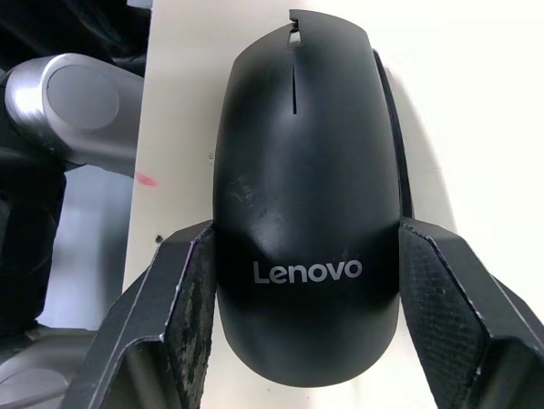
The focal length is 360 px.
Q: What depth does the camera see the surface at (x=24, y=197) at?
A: roughly 262 millimetres
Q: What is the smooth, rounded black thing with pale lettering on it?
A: It is a Lenovo computer mouse, or at least its top shell.
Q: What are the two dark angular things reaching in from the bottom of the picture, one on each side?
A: They are the fingers of a gripper.
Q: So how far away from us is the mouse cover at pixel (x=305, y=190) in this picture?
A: roughly 88 millimetres
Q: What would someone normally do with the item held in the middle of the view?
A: It is normally used to move a pointer and click on things on a computer.
